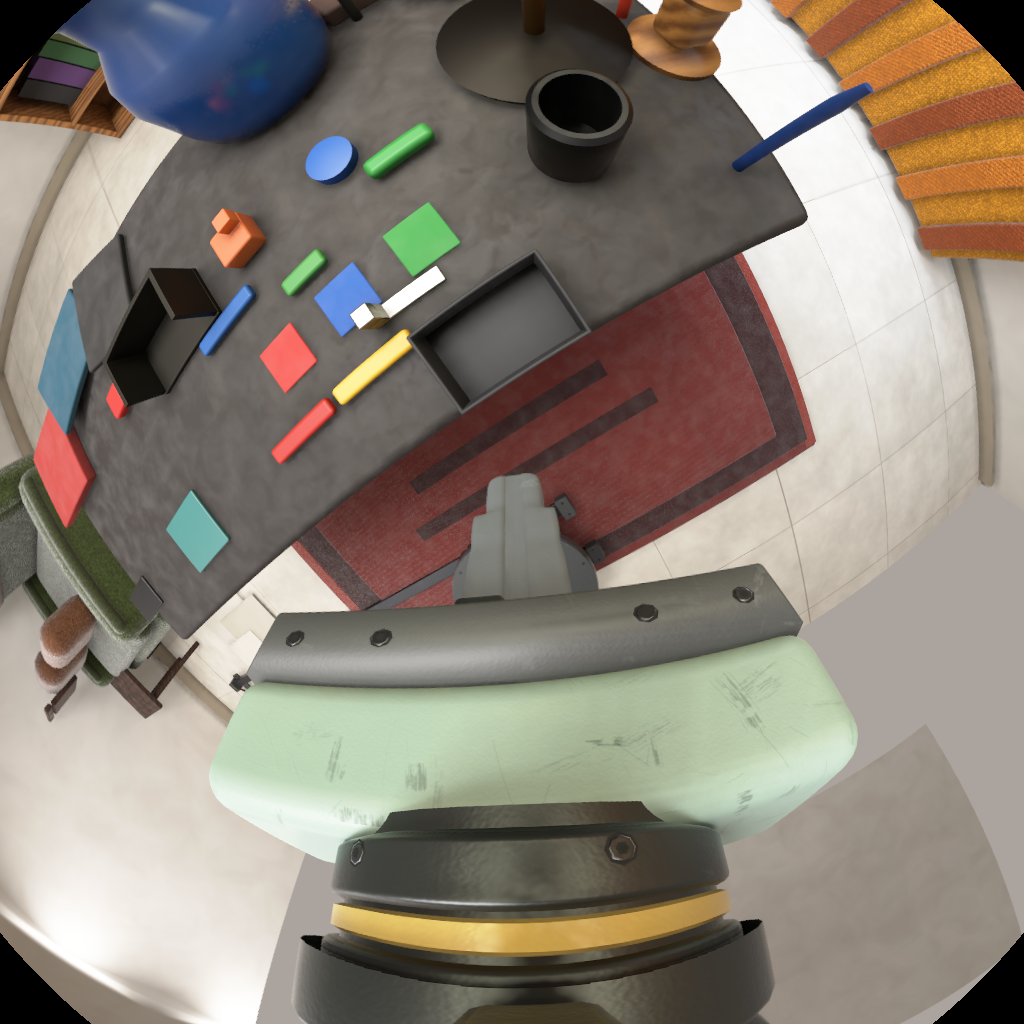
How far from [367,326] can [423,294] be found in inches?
2.61

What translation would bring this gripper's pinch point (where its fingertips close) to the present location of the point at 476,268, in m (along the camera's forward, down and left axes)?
(0.179, -0.233, 0.037)

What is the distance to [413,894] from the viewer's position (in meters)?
0.027

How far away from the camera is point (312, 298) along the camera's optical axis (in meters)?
0.356

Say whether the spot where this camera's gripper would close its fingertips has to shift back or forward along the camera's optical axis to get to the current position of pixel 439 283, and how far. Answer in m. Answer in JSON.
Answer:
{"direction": "forward", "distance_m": 0.182}

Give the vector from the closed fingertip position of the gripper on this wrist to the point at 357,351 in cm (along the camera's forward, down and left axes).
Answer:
(21.9, -16.6, 16.7)

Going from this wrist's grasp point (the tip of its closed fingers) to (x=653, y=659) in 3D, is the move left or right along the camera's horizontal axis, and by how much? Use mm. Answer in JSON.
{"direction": "right", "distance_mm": 22}

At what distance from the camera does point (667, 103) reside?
9.37 inches

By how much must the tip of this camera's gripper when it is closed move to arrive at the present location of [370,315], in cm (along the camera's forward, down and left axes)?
(15.6, -17.4, 13.1)

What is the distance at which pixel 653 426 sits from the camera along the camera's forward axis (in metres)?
1.083

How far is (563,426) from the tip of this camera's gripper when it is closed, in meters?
0.976

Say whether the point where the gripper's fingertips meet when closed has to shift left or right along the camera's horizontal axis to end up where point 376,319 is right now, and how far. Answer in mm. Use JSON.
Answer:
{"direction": "left", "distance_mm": 128}

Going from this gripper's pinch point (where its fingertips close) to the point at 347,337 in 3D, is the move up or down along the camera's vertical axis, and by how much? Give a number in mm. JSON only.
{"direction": "up", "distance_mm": 181}

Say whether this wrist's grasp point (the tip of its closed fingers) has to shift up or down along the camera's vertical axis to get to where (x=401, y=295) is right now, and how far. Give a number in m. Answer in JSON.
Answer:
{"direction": "up", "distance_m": 0.211}

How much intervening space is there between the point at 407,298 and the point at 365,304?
0.052 m

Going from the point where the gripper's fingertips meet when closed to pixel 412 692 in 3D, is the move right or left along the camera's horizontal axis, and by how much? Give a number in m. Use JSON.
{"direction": "left", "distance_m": 0.018}

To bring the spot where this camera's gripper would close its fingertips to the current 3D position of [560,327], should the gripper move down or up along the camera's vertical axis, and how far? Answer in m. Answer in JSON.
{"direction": "up", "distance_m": 0.175}

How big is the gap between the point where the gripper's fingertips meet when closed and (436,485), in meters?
1.065

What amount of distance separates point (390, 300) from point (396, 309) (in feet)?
0.039

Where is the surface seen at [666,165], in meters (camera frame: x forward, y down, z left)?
(0.276, -0.352, -0.157)
